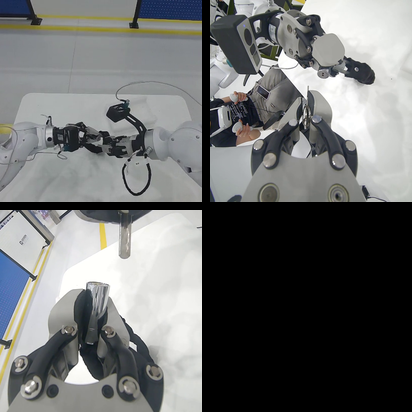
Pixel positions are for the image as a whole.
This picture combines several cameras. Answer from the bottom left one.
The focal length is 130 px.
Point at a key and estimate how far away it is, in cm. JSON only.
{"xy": [124, 241], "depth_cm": 8.4}
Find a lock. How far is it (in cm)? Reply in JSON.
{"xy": [98, 295], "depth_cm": 9.9}
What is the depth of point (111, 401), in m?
0.055
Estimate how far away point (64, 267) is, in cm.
231.5
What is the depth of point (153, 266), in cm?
41.6
